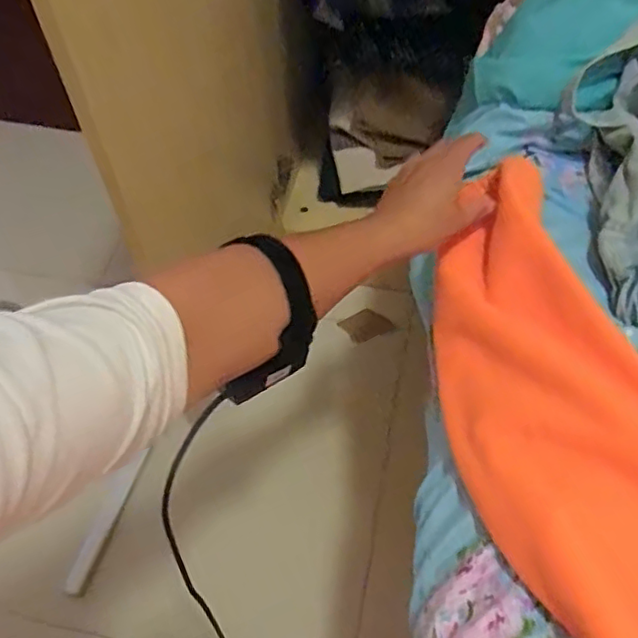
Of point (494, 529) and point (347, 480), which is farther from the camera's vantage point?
point (347, 480)

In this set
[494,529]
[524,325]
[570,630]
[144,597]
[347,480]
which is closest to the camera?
[570,630]

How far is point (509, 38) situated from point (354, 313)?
21.42 inches

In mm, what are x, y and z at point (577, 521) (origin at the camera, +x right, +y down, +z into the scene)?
(164, 130, 378)

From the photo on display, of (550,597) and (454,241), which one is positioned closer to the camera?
(550,597)

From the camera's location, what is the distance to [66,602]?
77.5cm

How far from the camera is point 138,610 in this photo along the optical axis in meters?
0.773

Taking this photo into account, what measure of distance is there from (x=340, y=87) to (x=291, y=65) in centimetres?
8.4

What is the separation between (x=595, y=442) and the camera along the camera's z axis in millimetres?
400

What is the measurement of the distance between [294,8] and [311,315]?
0.690 m

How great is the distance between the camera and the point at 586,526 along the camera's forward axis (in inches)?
14.74

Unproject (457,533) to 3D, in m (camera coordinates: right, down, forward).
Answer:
(0.098, 0.152, 0.415)

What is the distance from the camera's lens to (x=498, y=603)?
36.8 centimetres

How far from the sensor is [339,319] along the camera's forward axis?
105.6cm

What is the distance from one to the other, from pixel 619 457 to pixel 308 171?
0.845 m

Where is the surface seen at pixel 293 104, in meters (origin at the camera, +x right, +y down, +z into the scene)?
(-0.042, -0.346, 1.068)

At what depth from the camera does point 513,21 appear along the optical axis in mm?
588

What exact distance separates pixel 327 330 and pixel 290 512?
0.316 m

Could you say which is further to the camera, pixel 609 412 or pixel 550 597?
pixel 609 412

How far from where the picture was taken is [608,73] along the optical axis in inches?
22.57

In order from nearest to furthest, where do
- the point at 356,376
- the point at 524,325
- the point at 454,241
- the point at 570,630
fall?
1. the point at 570,630
2. the point at 524,325
3. the point at 454,241
4. the point at 356,376

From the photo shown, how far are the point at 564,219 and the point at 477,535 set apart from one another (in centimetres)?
30.0

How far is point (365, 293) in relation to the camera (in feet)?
3.477
